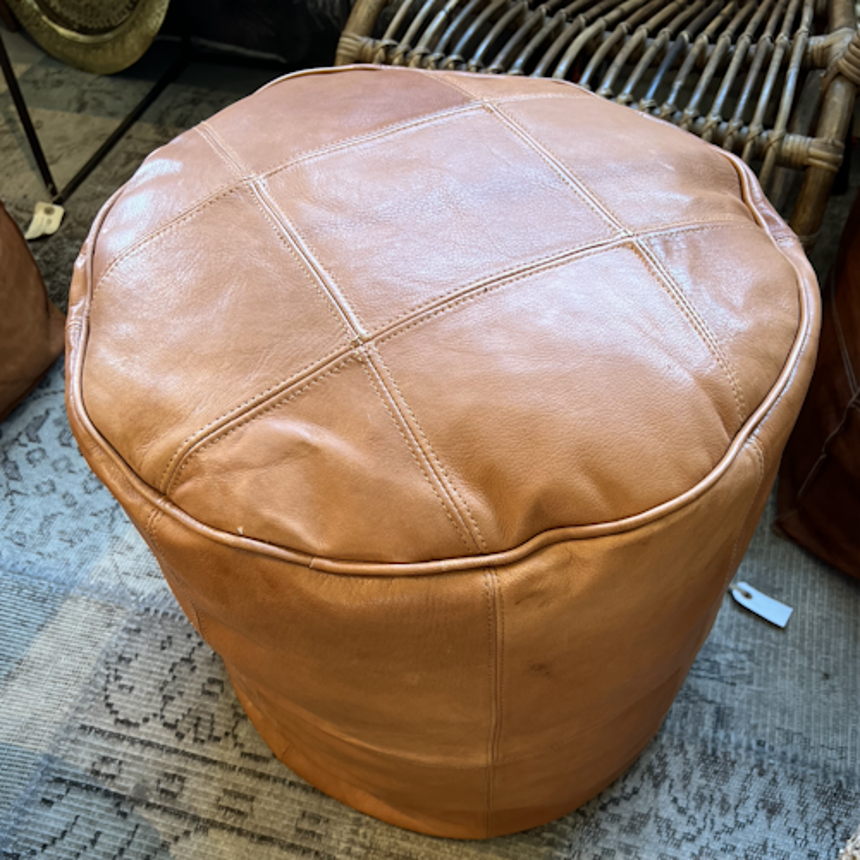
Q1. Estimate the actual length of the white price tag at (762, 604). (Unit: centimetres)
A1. About 4.7 cm

